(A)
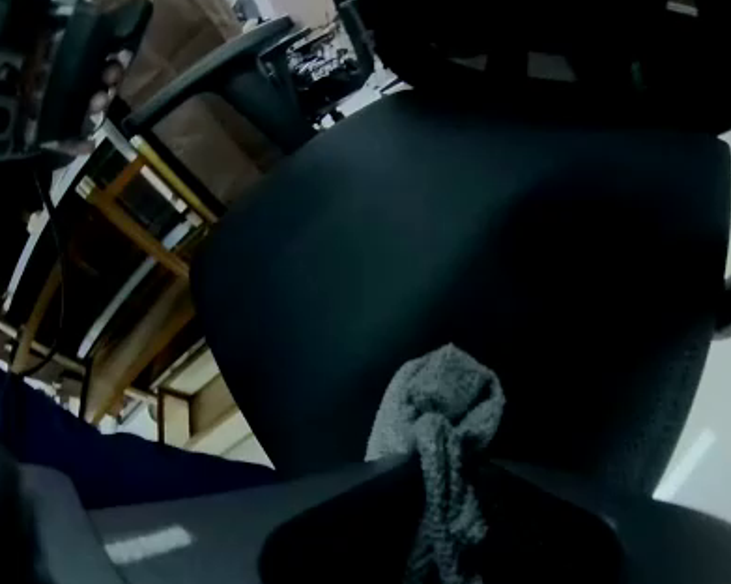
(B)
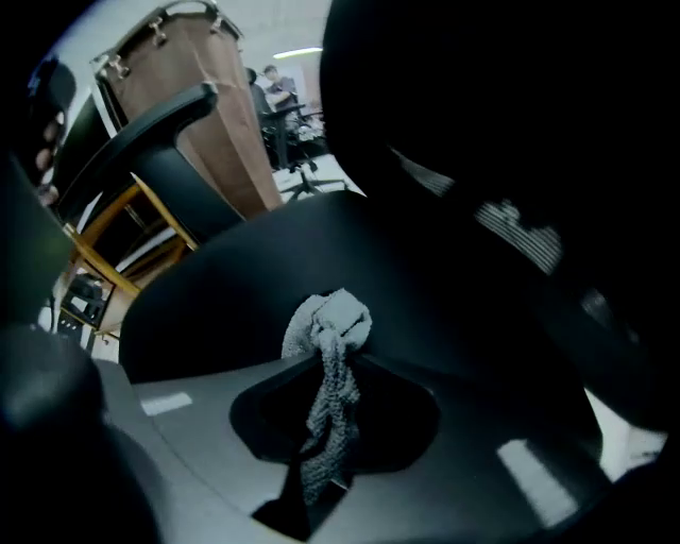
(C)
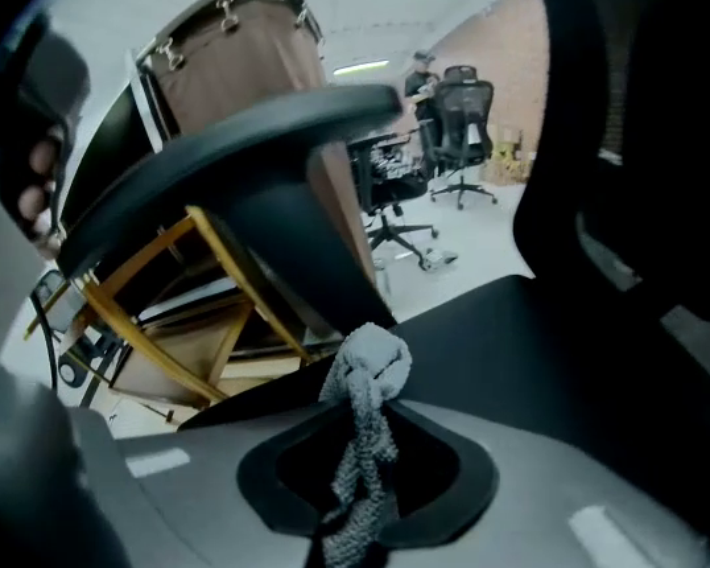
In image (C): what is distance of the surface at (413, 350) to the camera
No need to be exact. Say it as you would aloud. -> fifteen centimetres
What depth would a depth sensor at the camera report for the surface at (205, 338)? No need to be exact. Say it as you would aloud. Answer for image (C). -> thirty-eight centimetres
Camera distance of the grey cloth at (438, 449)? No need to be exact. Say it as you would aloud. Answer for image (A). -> nine centimetres
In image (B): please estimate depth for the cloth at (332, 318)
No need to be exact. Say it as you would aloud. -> eleven centimetres
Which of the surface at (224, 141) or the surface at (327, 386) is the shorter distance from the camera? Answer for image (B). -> the surface at (327, 386)
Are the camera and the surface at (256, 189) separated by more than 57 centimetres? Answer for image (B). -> no
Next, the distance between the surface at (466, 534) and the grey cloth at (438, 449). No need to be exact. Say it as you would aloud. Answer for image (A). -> three centimetres
